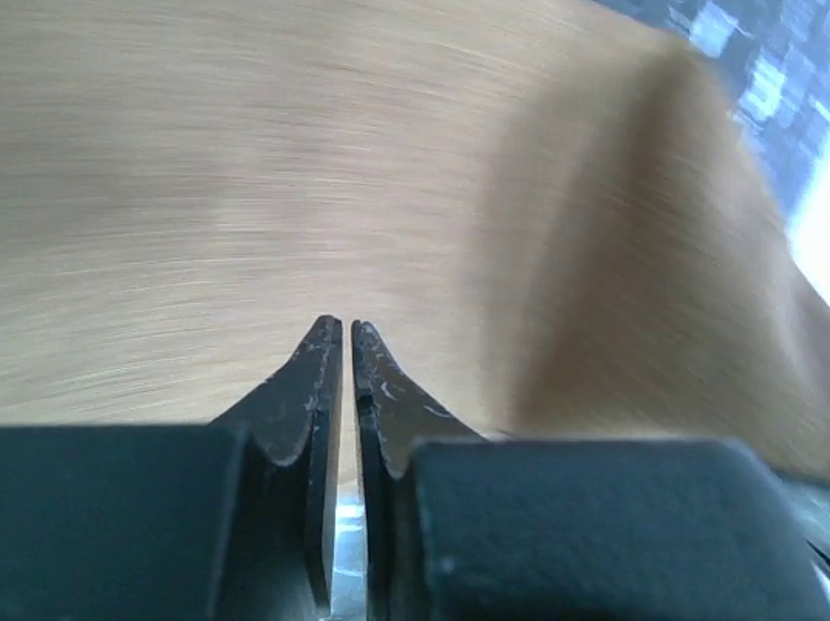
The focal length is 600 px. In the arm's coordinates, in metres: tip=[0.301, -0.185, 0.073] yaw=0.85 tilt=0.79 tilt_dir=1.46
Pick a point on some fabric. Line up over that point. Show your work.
Fabric: pixel (178, 119)
Spot straight below the gripper: (227, 249)
Error right in the picture ≈ -0.011 m
Error up in the picture ≈ 0.043 m
Picture right, in the arm's axes = (cos(yaw), sin(yaw)) = (cos(0.85), sin(0.85)) = (0.660, 0.751)
Picture up, in the arm's axes = (-sin(yaw), cos(yaw)) = (-0.751, 0.660)
Move = error right · picture right + error up · picture up = -0.011 · (0.660, 0.751) + 0.043 · (-0.751, 0.660) = (-0.040, 0.020) m
Goal = tip + move = (0.301, -0.185) + (-0.040, 0.020) = (0.261, -0.165) m
Distance to move = √((-0.040)² + 0.020²) = 0.045 m
Already lined up (within 0.02 m)? 0.045 ≥ 0.02, so no
